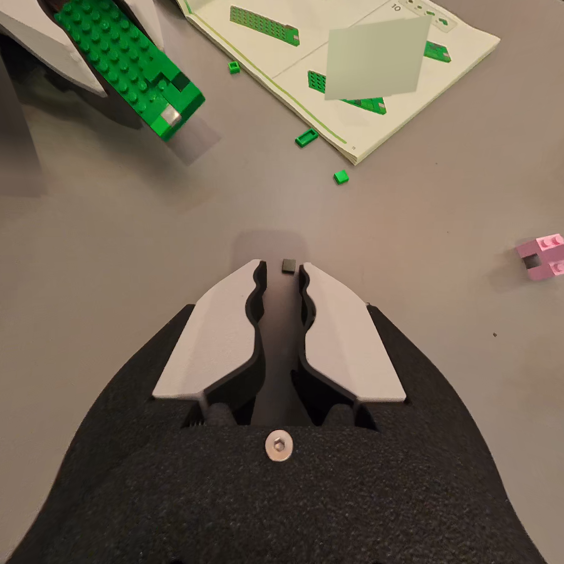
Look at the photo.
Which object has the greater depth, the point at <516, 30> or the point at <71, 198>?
point at <516, 30>
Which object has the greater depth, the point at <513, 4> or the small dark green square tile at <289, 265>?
point at <513, 4>
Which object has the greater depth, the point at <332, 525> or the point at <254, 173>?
point at <254, 173>
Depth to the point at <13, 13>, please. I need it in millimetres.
113
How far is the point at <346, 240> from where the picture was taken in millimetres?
156
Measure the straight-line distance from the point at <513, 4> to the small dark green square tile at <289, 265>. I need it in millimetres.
325
